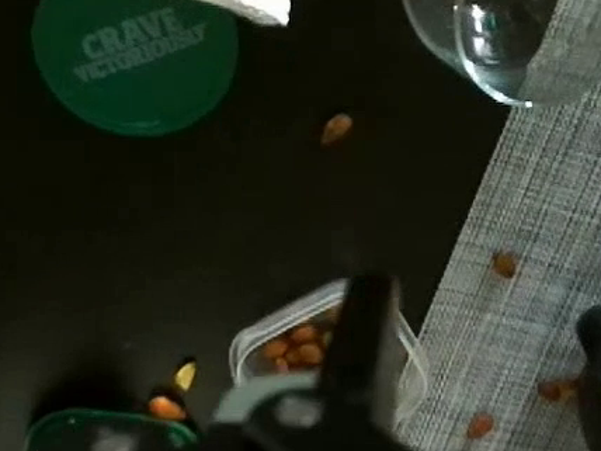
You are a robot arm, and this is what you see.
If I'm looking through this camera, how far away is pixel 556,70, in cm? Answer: ~48.7 cm.
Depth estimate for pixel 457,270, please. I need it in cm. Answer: ~54.3 cm.
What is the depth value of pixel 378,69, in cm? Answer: ~49.3 cm.
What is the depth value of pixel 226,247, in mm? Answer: ~534 mm.
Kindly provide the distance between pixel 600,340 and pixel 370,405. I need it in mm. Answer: ~387 mm.
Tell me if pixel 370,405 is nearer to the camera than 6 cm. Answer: No.
